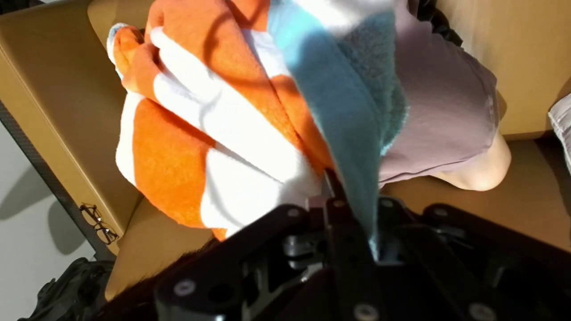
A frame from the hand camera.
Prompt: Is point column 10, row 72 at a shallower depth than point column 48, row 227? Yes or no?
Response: yes

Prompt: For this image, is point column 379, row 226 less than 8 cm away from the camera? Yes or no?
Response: no

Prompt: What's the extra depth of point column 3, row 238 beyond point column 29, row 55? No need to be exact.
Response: roughly 109 cm

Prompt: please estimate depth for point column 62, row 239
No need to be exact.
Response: roughly 211 cm

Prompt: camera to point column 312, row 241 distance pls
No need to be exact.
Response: roughly 12 cm

